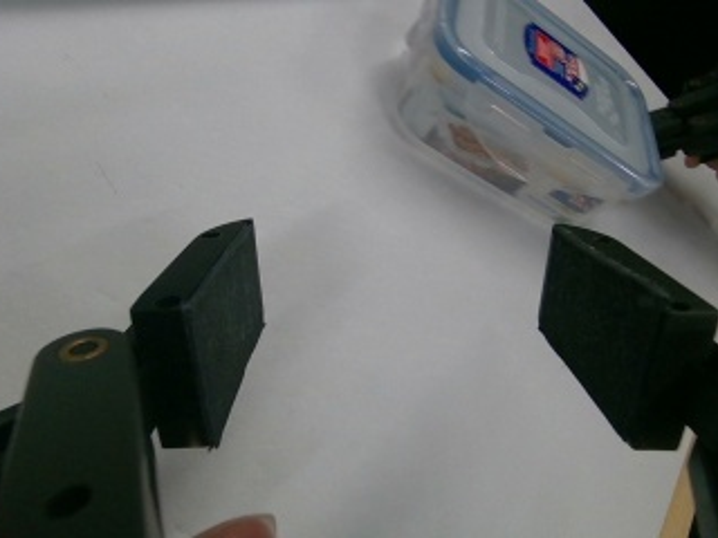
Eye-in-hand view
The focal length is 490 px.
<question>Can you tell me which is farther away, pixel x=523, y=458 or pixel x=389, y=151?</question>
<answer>pixel x=389, y=151</answer>
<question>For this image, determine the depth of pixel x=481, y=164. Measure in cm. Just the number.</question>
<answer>23.0</answer>
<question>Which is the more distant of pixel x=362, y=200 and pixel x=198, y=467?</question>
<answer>pixel x=362, y=200</answer>
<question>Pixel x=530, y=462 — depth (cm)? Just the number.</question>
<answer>17.4</answer>
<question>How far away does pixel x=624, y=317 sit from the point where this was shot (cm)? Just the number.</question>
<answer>8.4</answer>
